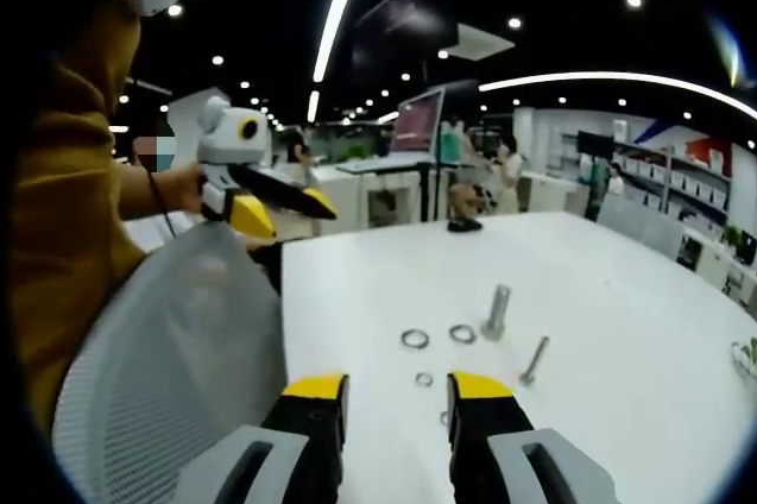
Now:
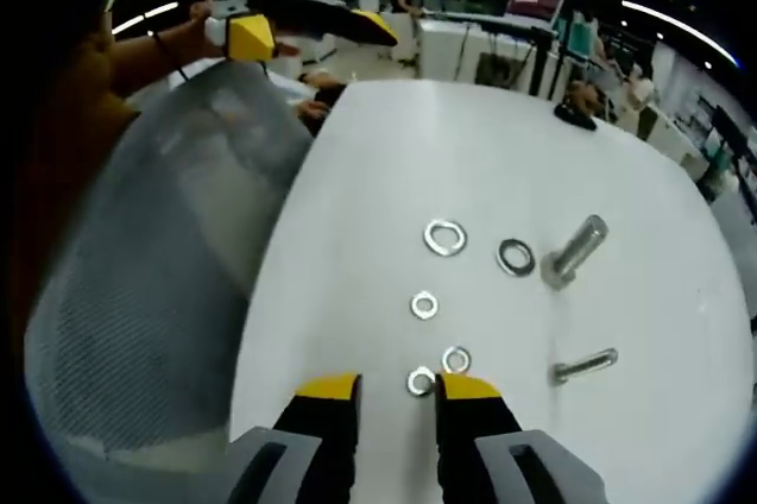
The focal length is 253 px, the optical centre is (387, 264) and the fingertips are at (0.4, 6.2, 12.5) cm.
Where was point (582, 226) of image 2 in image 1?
[495, 294]
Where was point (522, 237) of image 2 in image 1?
[460, 321]
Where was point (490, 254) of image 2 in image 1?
[446, 338]
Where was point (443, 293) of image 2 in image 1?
[429, 369]
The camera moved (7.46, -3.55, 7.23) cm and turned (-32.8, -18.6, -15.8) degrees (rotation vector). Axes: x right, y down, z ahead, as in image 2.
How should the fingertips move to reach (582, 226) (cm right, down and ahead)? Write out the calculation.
Match in image 1: (495, 294)
Lens distortion: too large to triangulate
Depth by eye ≈ 13.4 cm
Right of the camera ≈ 13.4 cm
Down from the camera ≈ -2.6 cm
Offset = (right, down, depth) − fingertips = (13.4, -2.6, 13.4) − (0.4, 6.2, 12.5) = (13.0, -8.8, 0.9) cm
Would the fingertips close on that exact spot? no
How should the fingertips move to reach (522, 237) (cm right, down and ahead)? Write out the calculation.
Match in image 1: (460, 321)
Lens distortion: too large to triangulate
Depth by eye ≈ 19.9 cm
Right of the camera ≈ 11.8 cm
Down from the camera ≈ -2.4 cm
Offset = (right, down, depth) − fingertips = (11.8, -2.4, 19.9) − (0.4, 6.2, 12.5) = (11.4, -8.6, 7.4) cm
Would the fingertips close on that exact spot? no
